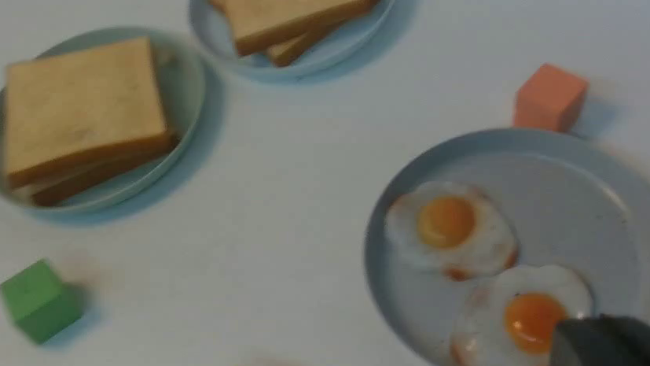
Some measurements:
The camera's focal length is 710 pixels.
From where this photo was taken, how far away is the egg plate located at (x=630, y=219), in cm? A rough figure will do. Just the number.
45
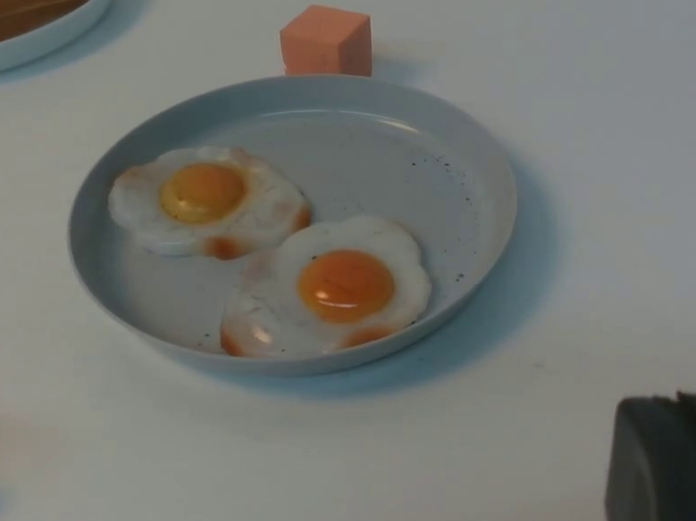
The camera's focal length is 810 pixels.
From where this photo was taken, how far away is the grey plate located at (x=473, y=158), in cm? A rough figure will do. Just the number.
36
